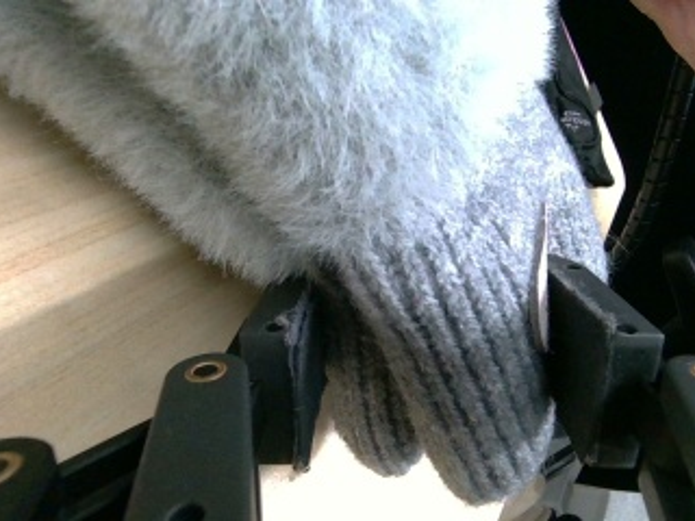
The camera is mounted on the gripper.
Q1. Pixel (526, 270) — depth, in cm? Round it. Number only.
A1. 8

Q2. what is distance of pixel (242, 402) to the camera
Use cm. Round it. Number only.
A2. 6

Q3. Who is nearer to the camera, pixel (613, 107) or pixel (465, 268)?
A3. pixel (465, 268)

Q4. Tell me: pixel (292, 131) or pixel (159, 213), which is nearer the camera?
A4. pixel (292, 131)

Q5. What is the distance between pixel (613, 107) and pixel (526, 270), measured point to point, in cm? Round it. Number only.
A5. 42

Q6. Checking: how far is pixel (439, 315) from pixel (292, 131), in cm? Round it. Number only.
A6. 4

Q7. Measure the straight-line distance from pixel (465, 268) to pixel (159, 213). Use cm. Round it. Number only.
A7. 7

